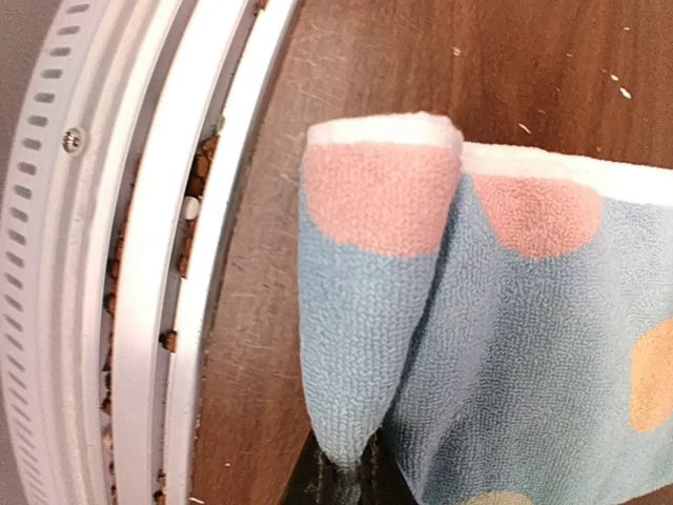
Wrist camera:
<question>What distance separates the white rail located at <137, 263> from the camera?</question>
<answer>Seen from the camera, the white rail located at <137, 263> lies at a depth of 11.6cm.</answer>
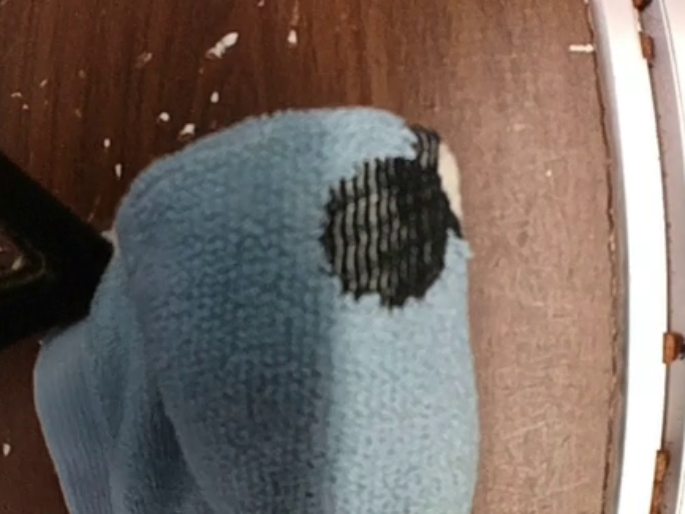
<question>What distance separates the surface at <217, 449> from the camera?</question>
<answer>Seen from the camera, the surface at <217, 449> lies at a depth of 6.5cm.</answer>
